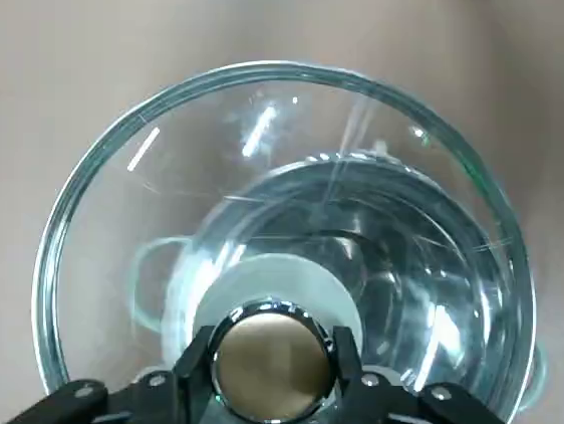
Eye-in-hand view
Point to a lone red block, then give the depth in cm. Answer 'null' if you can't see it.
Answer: null
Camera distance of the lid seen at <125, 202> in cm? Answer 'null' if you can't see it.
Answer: 37.4 cm
